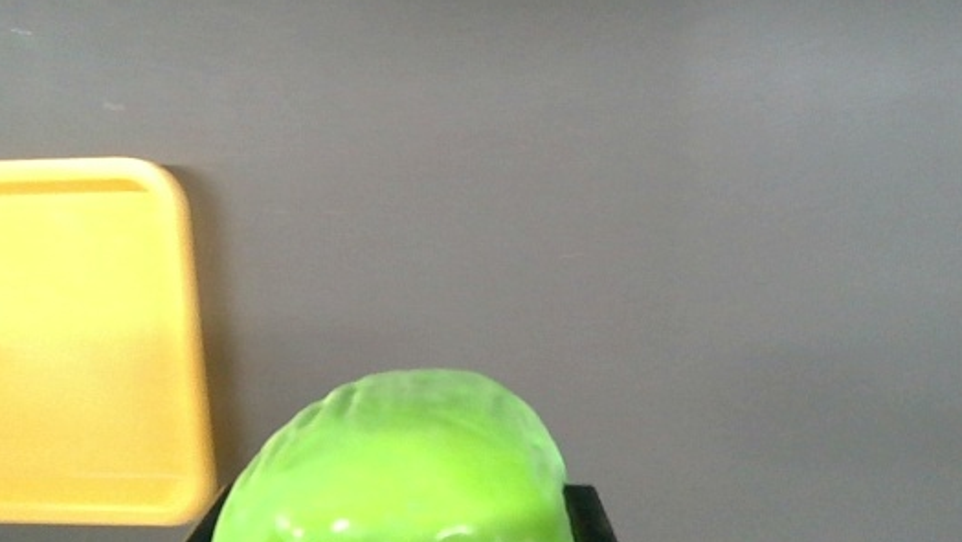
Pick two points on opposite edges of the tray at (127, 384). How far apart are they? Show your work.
True size ≈ 26.5 cm
Edges: (33, 162), (33, 522)
Size in the image = 522 - 162 = 360 px
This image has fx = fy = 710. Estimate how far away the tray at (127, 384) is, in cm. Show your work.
Depth = focal length · true size / size in the image = 710 · 26.5 / 360 = 52.3 cm
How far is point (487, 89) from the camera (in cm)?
46.5
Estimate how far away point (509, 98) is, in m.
0.465
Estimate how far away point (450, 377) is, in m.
0.157
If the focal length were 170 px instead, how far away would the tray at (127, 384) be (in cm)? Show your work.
Depth = focal length · true size / size in the image = 170 · 26.5 / 360 = 12.5 cm
